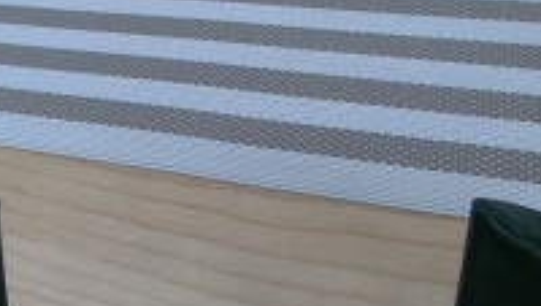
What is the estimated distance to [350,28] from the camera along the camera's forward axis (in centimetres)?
21.4

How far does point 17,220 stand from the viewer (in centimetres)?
16.7

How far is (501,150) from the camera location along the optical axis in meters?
0.178

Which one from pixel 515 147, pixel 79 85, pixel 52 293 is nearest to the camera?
pixel 52 293

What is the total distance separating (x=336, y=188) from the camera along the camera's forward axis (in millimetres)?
171

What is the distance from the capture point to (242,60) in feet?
0.677

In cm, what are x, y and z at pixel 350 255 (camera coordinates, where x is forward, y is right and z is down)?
(15.7, 2.0, 2.7)

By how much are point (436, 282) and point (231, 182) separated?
0.202 feet

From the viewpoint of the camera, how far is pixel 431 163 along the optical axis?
0.175m

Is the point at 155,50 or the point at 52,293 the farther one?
the point at 155,50

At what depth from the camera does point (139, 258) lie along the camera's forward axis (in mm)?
157

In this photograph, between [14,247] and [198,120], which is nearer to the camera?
[14,247]

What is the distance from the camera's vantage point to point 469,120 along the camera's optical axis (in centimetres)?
18.5

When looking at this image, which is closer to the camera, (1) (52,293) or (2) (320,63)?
(1) (52,293)

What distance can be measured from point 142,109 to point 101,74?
0.082 feet

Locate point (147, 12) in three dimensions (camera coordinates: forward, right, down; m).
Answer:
(0.226, -0.048, -0.054)

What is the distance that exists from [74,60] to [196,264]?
3.87 inches

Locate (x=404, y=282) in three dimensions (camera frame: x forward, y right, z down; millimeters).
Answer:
(152, 33, 33)

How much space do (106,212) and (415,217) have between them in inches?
3.40

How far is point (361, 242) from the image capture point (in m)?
0.160

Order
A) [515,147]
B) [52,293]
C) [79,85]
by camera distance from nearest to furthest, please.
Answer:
[52,293] → [515,147] → [79,85]

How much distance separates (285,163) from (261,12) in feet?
0.236

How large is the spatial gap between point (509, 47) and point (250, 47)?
0.275ft
